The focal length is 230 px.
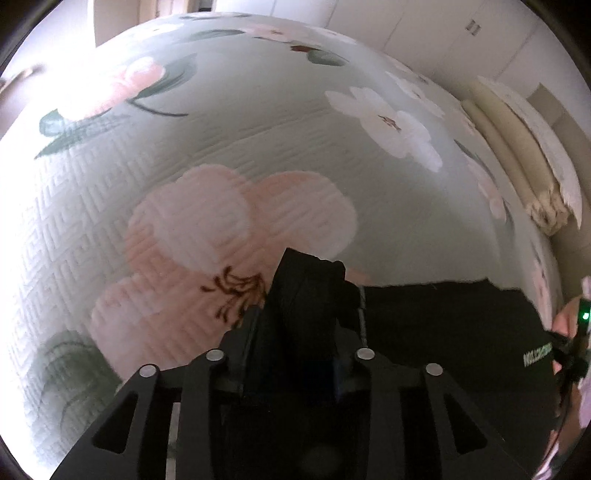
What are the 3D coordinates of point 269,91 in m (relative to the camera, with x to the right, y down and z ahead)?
(-0.031, -0.210, 0.244)

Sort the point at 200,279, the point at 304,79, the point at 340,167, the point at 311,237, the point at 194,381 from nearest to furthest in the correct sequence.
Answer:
the point at 194,381 < the point at 200,279 < the point at 311,237 < the point at 340,167 < the point at 304,79

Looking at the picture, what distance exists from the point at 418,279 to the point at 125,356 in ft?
0.794

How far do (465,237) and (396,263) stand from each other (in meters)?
0.158

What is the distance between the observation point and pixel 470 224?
0.261 meters

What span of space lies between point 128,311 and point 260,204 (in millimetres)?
123

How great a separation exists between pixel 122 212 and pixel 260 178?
116 mm

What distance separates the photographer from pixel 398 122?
0.303m

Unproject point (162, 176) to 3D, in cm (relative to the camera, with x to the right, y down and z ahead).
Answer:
(-10.6, -6.1, 15.6)

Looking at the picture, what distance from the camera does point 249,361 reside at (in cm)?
8.0

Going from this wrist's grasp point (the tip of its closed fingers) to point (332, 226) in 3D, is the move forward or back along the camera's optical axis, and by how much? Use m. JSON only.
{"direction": "forward", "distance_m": 0.053}

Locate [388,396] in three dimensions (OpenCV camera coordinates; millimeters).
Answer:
(29, 45, 54)

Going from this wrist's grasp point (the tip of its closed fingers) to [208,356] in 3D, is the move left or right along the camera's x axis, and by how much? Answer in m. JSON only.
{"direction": "left", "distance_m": 0.031}

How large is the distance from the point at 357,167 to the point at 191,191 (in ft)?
0.548

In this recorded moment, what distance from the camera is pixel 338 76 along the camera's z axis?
0.326 m

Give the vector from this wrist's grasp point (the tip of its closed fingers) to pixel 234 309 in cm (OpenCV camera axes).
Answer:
(-3.6, 0.2, 0.4)

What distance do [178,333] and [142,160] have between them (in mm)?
151

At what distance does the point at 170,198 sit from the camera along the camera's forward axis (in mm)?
149

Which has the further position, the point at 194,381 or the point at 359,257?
the point at 359,257

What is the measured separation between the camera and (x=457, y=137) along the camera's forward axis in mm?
414

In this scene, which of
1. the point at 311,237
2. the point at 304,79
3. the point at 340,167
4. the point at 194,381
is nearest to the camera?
the point at 194,381

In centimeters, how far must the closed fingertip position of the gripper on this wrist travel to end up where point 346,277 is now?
5.6

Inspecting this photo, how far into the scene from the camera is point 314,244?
0.561 feet

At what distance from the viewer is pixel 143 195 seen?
14.4 centimetres

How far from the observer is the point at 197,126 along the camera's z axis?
189mm

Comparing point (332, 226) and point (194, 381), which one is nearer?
point (194, 381)

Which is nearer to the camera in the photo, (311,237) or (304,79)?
(311,237)
